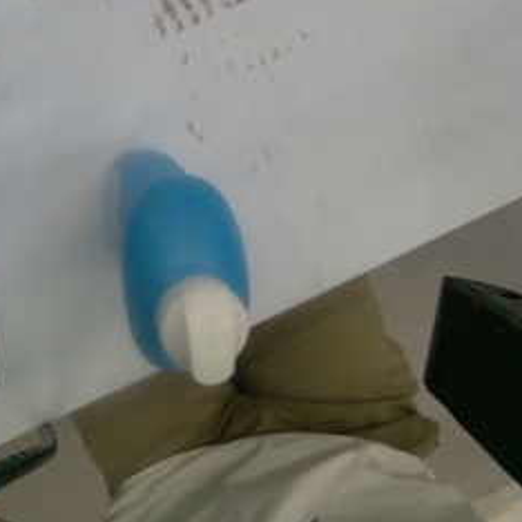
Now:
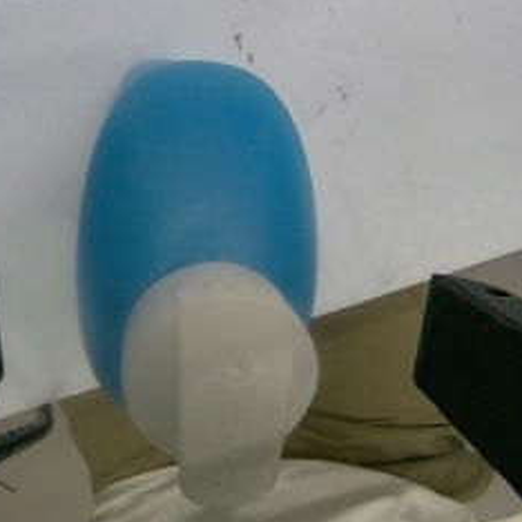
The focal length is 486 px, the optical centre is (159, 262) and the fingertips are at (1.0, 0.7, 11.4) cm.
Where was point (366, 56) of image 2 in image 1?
[281, 128]
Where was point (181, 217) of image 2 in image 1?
[177, 249]
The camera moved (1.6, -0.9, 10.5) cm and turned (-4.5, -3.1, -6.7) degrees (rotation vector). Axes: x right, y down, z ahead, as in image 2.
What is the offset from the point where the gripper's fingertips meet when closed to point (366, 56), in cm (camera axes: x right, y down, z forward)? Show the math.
Match in image 1: (281, 128)
Lens distortion: small
Corrected for the turn = (281, 128) rotated by (4.5, 3.1, 6.7) degrees = (330, 101)
Disparity in y = 101 - 56 = 45 px
Pixels from centre = 101 - 262 = -161 px
Depth = (focal length * move down - pixels from centre * move ahead) / disparity = (486 * (-0.9) - (-161) * 10.5) / 45 = (-437.4 - (-1690.5)) / 45 = 1253.1 / 45 = 27.8 cm
Right of the camera: about 12.0 cm
Down from the camera: about -11.9 cm
From the fingertips = (right, down, depth) - fingertips = (12.0, -11.9, 27.8) - (1.0, 0.7, 11.4) = (11.0, -12.6, 16.4) cm
Between the fingers? no
